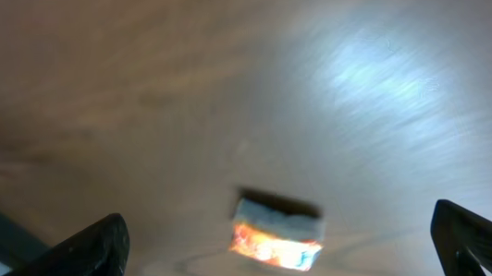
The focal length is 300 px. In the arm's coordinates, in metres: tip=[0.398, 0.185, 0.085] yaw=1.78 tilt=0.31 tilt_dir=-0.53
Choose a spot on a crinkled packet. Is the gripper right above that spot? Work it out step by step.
Crinkled packet: at (276, 236)
Spot straight below the gripper: (310, 83)
Gap right in the image ≈ -0.013 m
Gap up in the image ≈ -0.122 m
Image right, in the arm's axes = (cos(yaw), sin(yaw)) = (cos(1.78), sin(1.78)) = (-0.208, 0.978)
Image up, in the arm's axes = (-sin(yaw), cos(yaw)) = (-0.978, -0.208)
Move = gap right × image right + gap up × image up = -0.013 × (-0.208, 0.978) + (-0.122) × (-0.978, -0.208) = (0.122, 0.013) m
Target = tip + move = (0.398, 0.185) + (0.122, 0.013) = (0.520, 0.198) m
Distance to move = √(0.122² + 0.013²) = 0.123 m
Lined up (within 0.02 m)? 0.123 ≥ 0.02, so no
